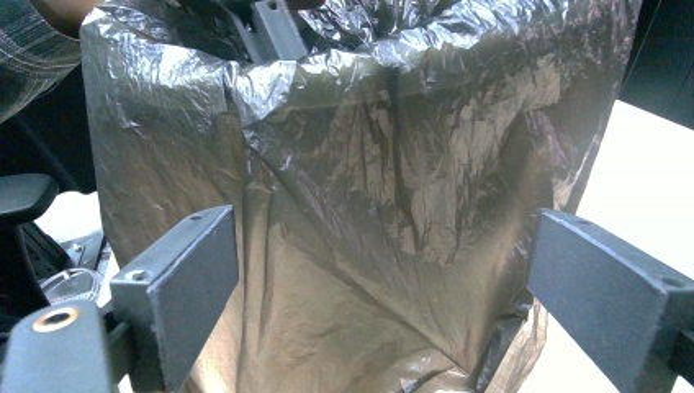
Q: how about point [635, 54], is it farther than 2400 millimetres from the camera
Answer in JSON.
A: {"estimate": false}
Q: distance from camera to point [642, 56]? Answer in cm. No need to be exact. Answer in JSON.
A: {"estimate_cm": 124}
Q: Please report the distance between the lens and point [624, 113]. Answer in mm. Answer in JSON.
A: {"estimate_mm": 413}
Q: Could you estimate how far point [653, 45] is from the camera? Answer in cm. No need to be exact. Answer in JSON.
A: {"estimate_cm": 120}
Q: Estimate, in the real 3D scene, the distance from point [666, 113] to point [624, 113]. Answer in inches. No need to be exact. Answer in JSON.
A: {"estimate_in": 48}
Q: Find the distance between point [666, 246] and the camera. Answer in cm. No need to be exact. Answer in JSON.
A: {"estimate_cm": 27}
